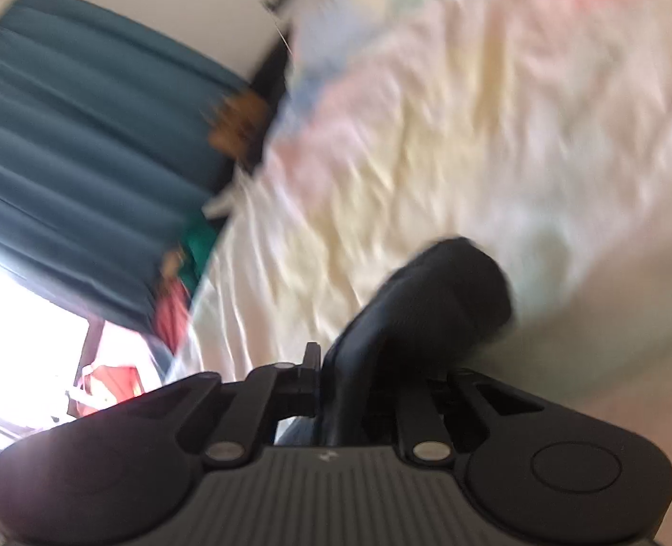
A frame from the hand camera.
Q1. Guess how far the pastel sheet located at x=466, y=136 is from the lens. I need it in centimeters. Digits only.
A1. 25.6

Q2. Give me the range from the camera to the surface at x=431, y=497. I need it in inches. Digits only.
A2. 1.8

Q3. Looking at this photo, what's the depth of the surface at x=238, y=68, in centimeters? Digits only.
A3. 158.8

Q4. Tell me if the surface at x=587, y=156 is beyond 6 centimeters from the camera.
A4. Yes.

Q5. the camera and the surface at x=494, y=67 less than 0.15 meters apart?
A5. No.

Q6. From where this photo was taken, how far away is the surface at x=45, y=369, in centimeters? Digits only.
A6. 134.5

